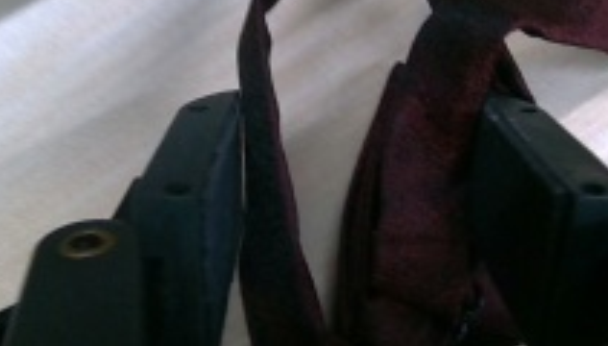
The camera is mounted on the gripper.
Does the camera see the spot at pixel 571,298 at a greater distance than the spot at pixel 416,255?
no
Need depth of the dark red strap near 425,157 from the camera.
roughly 4.0 inches
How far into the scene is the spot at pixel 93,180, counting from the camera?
roughly 4.5 inches
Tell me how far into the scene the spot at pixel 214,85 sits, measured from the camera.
roughly 4.6 inches
